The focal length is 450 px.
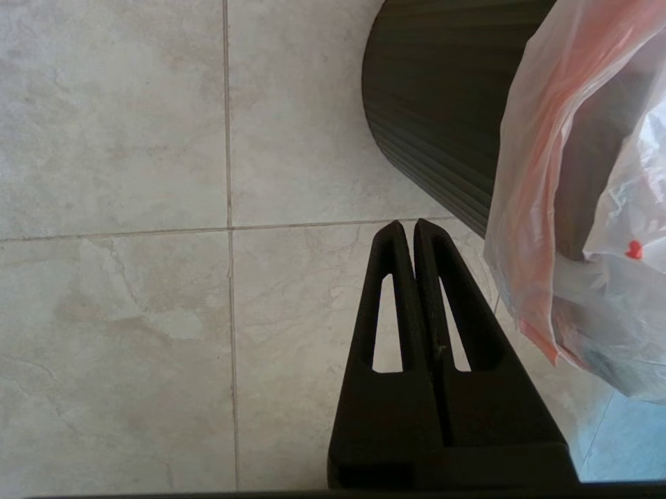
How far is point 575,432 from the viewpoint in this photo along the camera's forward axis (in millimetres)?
777

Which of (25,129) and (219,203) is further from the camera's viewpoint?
(219,203)

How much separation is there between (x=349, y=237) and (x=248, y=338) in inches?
5.38

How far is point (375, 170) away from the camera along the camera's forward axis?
16.11 inches

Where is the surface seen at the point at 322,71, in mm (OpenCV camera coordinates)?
(-8, -141, 361)

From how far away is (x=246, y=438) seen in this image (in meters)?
0.488

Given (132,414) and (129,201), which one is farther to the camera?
(132,414)

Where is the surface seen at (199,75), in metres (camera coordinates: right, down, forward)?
(-0.096, -0.126, 0.340)

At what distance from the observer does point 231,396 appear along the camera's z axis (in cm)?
46.1

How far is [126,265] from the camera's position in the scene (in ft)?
1.235

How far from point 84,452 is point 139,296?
0.170 metres

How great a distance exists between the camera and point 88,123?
1.084 ft

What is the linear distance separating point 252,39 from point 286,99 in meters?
0.048

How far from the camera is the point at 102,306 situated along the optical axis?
0.385m

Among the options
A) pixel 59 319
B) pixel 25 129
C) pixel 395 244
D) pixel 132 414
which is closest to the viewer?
pixel 395 244

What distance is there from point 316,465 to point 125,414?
22.6cm

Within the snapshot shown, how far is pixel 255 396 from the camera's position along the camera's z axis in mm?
470
